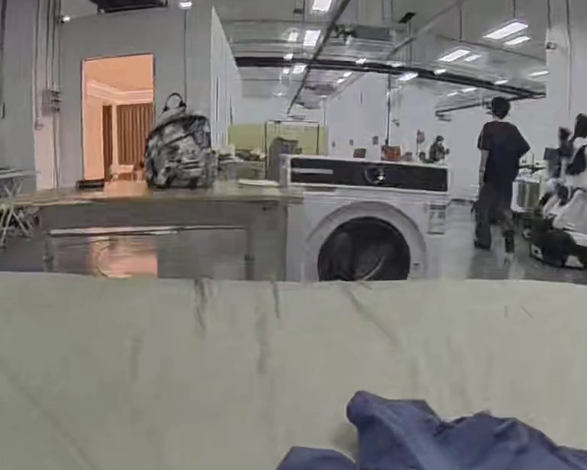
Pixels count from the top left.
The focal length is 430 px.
Is the separation between the surface at (x=404, y=418) and the camera under 0.2 m? (yes/no)
Answer:
No.
What's nearer the camera in this picture, the surface at (x=360, y=169) or the surface at (x=387, y=111)?
Answer:
surface at (x=360, y=169)
At what distance from the camera does the surface at (x=539, y=17) appear, in m?
Answer:
6.15
